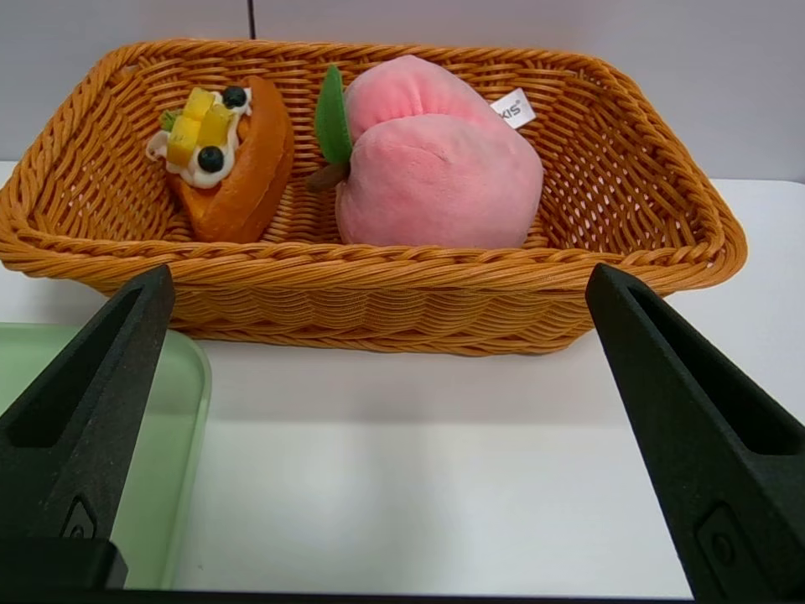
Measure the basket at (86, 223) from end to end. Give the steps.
Actual size ~ 29.2 cm
Edges: (3, 186), (727, 209)
Apparent size = sqrt((727 - 3)**2 + (209 - 186)**2) = 724 px
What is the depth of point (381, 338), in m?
0.269
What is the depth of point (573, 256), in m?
0.197
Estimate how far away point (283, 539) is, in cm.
21.4
